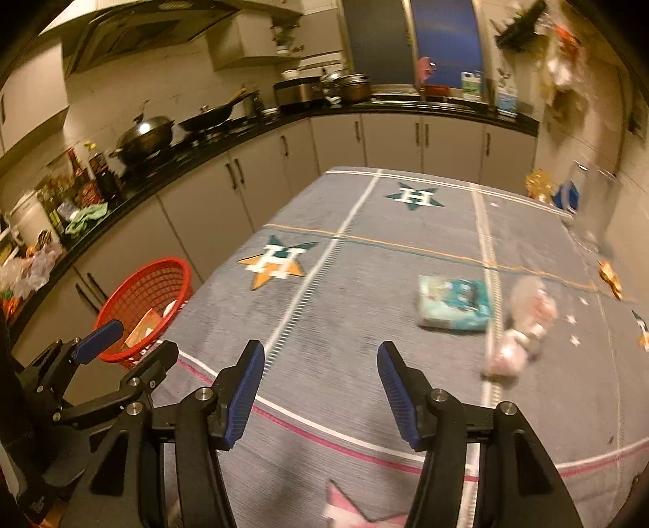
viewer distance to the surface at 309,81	1.22 m.
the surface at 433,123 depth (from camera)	1.09 m.
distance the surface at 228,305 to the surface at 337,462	0.20 m.
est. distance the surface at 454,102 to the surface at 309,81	1.04 m.
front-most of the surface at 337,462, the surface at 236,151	The surface at 337,462.
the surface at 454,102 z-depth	1.25 m.
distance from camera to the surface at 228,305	0.28 m.
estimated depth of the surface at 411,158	1.31 m.
